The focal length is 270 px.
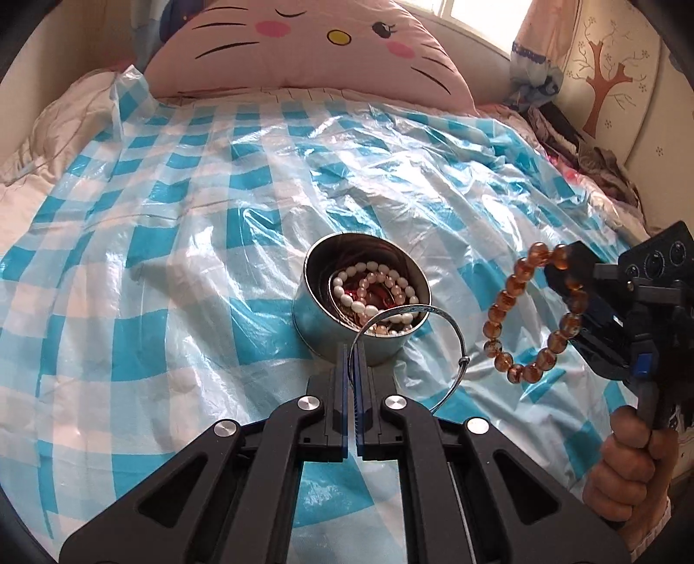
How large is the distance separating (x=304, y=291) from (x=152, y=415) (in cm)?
13.7

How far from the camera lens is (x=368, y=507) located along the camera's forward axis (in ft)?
0.38

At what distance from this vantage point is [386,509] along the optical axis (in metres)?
0.12

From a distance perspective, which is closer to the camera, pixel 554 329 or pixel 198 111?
pixel 554 329

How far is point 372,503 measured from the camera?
0.12 meters

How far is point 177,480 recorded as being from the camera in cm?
4.3

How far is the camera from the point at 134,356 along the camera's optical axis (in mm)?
148

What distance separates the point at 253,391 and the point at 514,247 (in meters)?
0.33

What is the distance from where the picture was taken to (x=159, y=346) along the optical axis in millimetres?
156

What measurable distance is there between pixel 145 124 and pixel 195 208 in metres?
0.42

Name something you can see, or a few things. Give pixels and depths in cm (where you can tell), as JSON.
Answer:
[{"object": "pink cat-face pillow", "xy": [312, 48]}, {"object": "round metal tin", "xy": [330, 339], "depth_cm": 17.1}, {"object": "blue-and-white checked plastic sheet", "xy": [174, 217], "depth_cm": 24.2}, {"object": "thin silver bangle", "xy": [451, 323]}, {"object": "amber bead bracelet", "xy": [538, 308]}]

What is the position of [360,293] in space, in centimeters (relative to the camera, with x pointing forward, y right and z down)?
(20.7, 1.2, 0.8)

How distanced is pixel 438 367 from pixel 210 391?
0.17 metres

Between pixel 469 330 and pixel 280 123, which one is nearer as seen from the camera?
pixel 469 330

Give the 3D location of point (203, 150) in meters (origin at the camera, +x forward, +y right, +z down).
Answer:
(0.382, -0.248, -0.233)

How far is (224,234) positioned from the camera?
9.08 inches

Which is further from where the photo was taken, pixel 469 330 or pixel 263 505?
pixel 469 330

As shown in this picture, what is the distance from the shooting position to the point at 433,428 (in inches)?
2.53
